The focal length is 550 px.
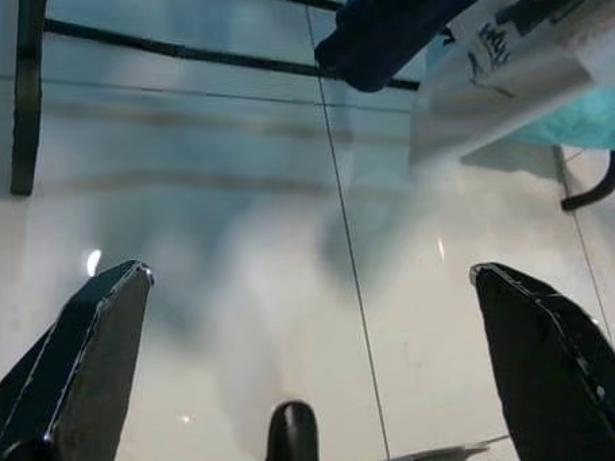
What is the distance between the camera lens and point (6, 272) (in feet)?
2.112

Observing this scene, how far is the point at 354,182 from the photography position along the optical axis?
0.924 meters

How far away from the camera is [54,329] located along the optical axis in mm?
82

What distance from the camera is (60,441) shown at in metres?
0.068

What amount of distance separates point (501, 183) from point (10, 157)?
87.1cm

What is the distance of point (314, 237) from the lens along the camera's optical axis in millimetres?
860

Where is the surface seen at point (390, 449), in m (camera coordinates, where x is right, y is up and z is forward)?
(0.119, -0.317, 0.812)

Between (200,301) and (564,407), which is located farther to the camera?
(200,301)

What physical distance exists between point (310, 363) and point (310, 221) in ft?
0.709

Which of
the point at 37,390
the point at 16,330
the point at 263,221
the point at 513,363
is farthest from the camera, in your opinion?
the point at 263,221

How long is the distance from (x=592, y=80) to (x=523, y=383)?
55.3 centimetres

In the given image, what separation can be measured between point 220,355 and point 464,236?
1.668ft

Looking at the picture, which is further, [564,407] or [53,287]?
[53,287]

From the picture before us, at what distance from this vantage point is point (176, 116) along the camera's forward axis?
0.805m

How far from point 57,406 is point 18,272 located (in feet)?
2.178

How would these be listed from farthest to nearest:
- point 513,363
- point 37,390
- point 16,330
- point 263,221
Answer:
1. point 263,221
2. point 16,330
3. point 513,363
4. point 37,390

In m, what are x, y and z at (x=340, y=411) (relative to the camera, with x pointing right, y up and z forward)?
(0.046, -0.258, 0.793)

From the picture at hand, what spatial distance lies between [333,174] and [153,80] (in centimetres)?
32.2

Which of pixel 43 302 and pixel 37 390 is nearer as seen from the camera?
pixel 37 390

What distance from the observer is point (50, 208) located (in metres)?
0.684

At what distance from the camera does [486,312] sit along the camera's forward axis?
0.114 m

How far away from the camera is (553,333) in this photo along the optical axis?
0.088 metres

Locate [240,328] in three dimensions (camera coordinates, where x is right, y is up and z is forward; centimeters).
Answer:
(-9.3, -13.5, 76.1)
